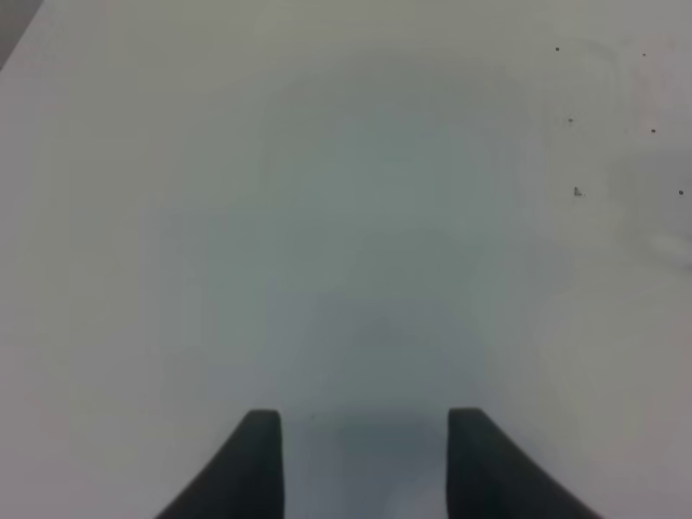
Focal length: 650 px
Tell me the distance from the camera to the spot at pixel x=117, y=442.
=> 34 centimetres
camera to the spot at pixel x=276, y=265 distance pls
=> 39 centimetres
Looking at this photo, what's the depth of the spot at pixel x=371, y=154?
=> 44 centimetres
depth of the spot at pixel x=595, y=291
=> 39 centimetres
Depth to the spot at pixel x=44, y=330, please.
=> 36 centimetres
What's the depth to the spot at pixel x=332, y=144?
=> 44 centimetres
How far apart, point to point, are the spot at pixel x=332, y=144 and the spot at pixel x=44, y=330?
=> 21 centimetres
